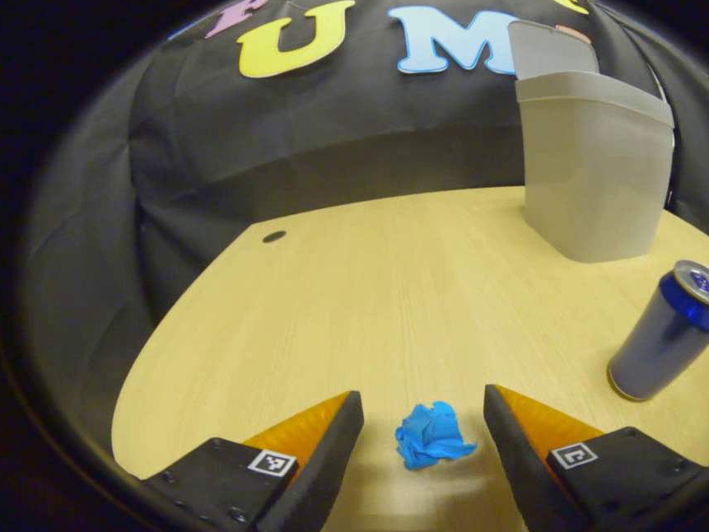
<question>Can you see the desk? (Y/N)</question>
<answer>Y.</answer>
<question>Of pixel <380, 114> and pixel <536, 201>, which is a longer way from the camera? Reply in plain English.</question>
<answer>Comparing how far pixel <380, 114> and pixel <536, 201> are from the camera, the farther is pixel <380, 114>.</answer>
